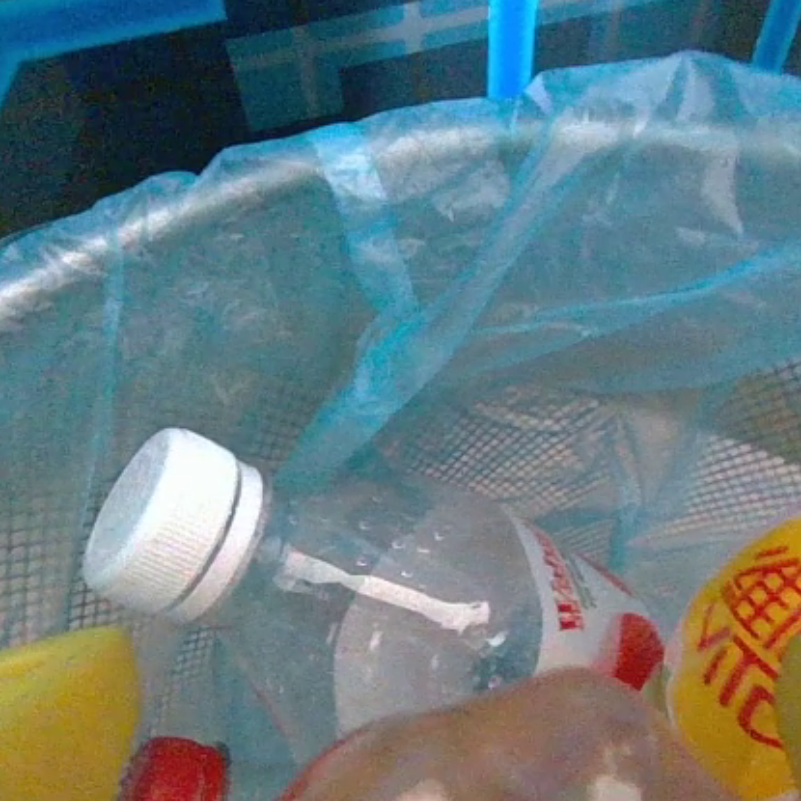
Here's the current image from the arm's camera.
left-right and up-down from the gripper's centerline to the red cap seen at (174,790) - 6.4 centimetres left, 8.6 centimetres down
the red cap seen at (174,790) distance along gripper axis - 4.4 centimetres
